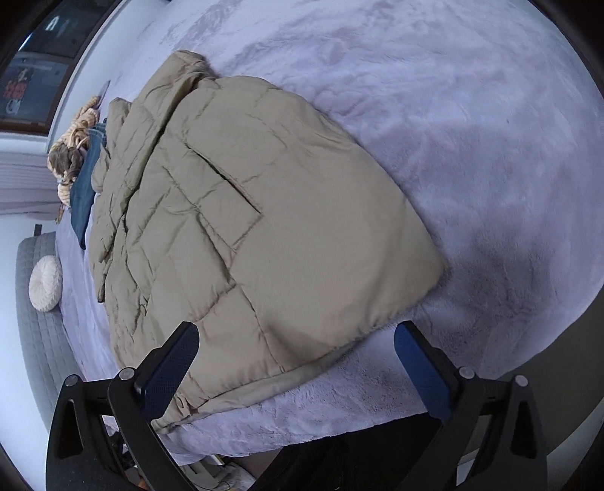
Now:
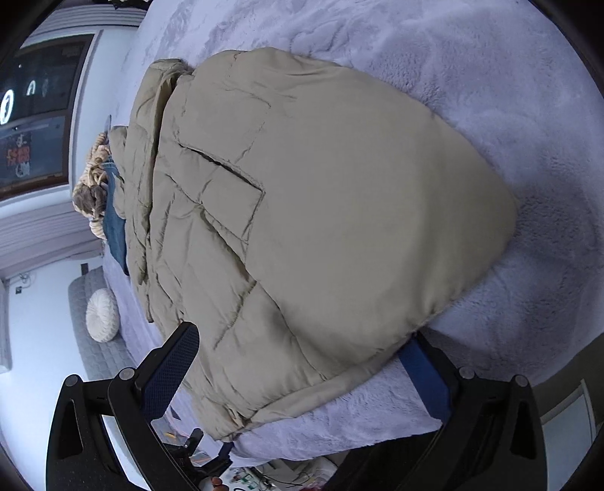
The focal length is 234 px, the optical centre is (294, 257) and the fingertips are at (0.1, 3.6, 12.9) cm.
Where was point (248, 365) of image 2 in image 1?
[213, 355]
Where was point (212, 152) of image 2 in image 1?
[220, 165]
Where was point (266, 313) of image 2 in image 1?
[241, 312]
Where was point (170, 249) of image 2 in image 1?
[151, 237]
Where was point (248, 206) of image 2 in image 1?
[245, 222]
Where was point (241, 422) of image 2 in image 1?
[188, 411]
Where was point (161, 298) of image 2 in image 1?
[126, 282]
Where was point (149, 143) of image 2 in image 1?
[153, 131]
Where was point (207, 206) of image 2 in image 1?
[204, 210]
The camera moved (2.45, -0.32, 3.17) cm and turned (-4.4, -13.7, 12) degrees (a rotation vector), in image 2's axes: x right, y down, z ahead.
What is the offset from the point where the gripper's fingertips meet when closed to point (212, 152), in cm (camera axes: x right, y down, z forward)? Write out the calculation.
Same point in image 1: (220, 165)
Lens distortion: significant, but it mostly cancels in the depth
With the camera's turn undone = (220, 165) rotated by (4.4, 13.7, -12) degrees = (258, 161)
Parallax in x = 258 - 212 = 46 px
Pixels from centre = 258 - 294 = -36 px
Depth = (focal length * move right - pixels from centre * move ahead) / parallax = (234 * 2.45 - (-36) * 3.17) / 46 = (573.3 - (-114.12)) / 46 = 687.42 / 46 = 14.9 cm
Right of the camera ~ -5.9 cm
Down from the camera ~ -7.6 cm
Offset = (right, down, depth) - fingertips = (-5.9, -7.6, 14.9) - (0.1, 3.6, 12.9) = (-6.0, -11.2, 2.0) cm
Is that point where the fingertips would close? no
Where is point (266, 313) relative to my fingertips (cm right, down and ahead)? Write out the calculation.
Same point in image 1: (241, 312)
Lens distortion: small
With the camera's turn undone = (241, 312) rotated by (4.4, 13.7, -12) degrees = (308, 296)
Parallax in x = 308 - 266 = 42 px
Pixels from centre = 308 - 294 = 14 px
Depth = (focal length * move right - pixels from centre * move ahead) / parallax = (234 * 2.45 - 14 * 3.17) / 42 = (573.3 - 44.38) / 42 = 528.92 / 42 = 12.6 cm
Right of the camera = (x - centre x) * depth / focal length = (266 - 294) * 12.6 / 234 = -1.5 cm
Down from the camera = (y - centre y) * depth / focal length = (313 - 257) * 12.6 / 234 = 3.0 cm
Offset = (right, down, depth) - fingertips = (-1.5, 3.0, 12.6) - (0.1, 3.6, 12.9) = (-1.6, -0.6, -0.3) cm
Is that point where the fingertips would close? yes
